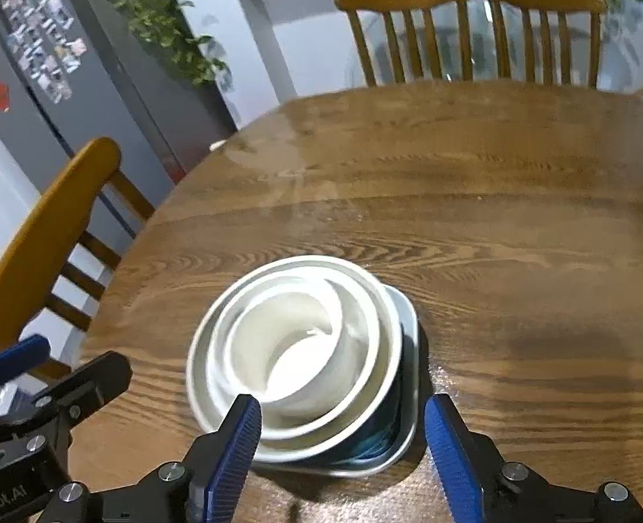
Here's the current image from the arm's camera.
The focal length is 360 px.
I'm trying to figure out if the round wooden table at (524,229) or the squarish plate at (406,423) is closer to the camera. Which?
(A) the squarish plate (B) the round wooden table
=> (A) the squarish plate
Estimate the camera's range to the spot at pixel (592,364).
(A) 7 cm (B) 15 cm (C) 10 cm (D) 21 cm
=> (D) 21 cm
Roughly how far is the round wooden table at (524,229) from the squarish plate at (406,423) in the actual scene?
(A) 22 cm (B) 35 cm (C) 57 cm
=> (A) 22 cm
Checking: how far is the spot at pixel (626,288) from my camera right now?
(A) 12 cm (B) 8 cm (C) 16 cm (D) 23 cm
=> (D) 23 cm
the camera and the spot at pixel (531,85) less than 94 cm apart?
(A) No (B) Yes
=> (B) Yes
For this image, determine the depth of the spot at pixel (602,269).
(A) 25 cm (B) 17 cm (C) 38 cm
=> (A) 25 cm
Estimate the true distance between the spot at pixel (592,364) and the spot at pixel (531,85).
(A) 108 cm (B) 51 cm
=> (B) 51 cm
